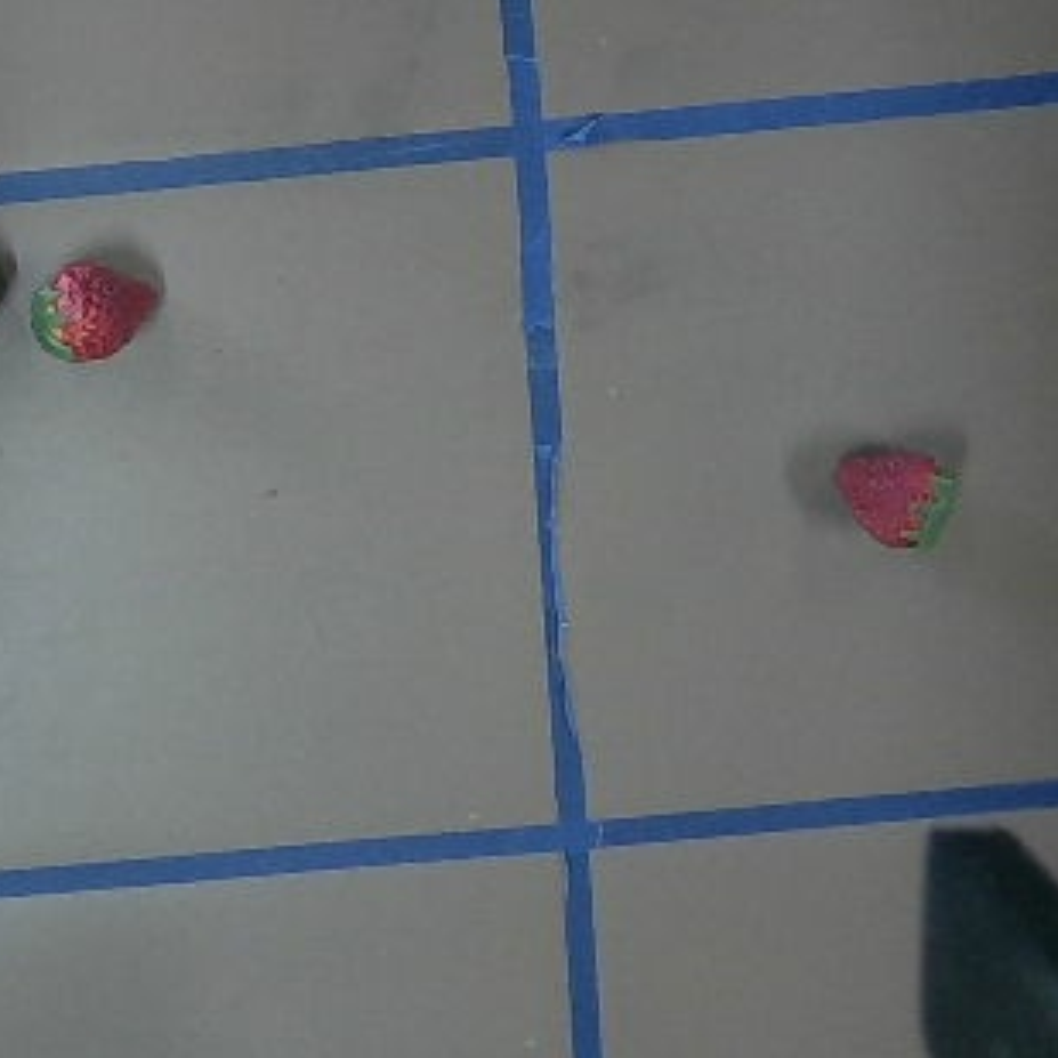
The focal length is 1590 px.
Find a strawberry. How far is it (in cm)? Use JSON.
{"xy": [902, 494], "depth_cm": 49.9}
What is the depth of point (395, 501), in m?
0.527
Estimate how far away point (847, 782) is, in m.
0.539
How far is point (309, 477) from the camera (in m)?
0.526
